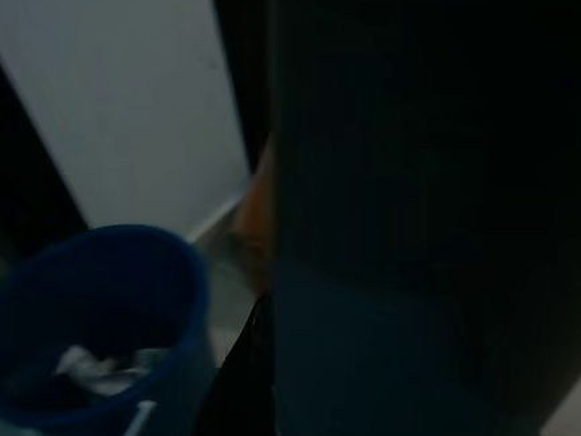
Q: depth of the surface at [510, 302]
A: 5 cm
Q: Give the depth of the surface at [380, 258] relative to the camera.
A: 5 cm
Q: Give me the depth of the surface at [452, 264].
A: 5 cm
Q: The surface at [380, 258] from the surface at [34, 97], distance?
A: 76 cm
Q: Looking at this photo, what's the depth of the surface at [26, 102]?
A: 70 cm
Q: What's the z-distance of the surface at [208, 110] from the camera?
A: 95 cm
Q: For my depth test, please say which of the surface at [34, 97] and the surface at [546, 389] is the farther object.
A: The surface at [34, 97]
Q: Now find how far the surface at [208, 110] is from the surface at [452, 264].
A: 93 cm
